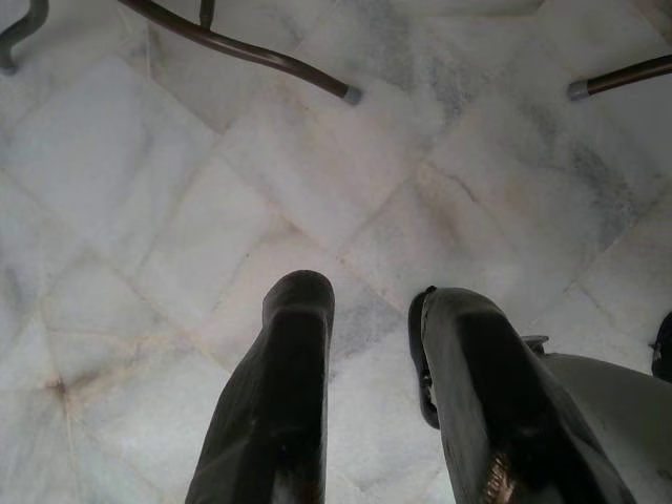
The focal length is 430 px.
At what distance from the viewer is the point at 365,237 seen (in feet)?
2.145

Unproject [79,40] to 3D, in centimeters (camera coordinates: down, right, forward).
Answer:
(-36.8, -45.7, 74.3)

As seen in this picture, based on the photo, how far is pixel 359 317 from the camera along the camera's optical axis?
65.0 centimetres

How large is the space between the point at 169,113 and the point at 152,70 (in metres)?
0.083

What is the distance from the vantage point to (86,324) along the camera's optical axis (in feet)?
2.334

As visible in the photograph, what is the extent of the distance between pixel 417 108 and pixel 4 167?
723mm

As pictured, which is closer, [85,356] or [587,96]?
[587,96]

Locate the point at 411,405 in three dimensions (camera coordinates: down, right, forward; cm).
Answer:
(23.2, 10.6, 63.5)

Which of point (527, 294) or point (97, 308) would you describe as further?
point (97, 308)

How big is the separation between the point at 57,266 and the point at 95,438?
0.296 meters

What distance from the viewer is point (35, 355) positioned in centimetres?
72.3

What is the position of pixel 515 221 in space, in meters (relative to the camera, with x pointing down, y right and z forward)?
(-0.044, 0.259, 0.630)

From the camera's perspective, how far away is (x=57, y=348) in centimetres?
71.7

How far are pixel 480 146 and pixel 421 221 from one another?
0.462 feet

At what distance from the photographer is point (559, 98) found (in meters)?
0.625

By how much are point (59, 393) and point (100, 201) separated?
0.331 metres

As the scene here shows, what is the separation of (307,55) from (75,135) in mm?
425

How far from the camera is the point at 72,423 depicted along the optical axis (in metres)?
0.708

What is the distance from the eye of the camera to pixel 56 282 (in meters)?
0.724

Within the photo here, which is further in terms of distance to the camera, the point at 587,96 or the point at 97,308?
the point at 97,308

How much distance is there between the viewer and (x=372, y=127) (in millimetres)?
658
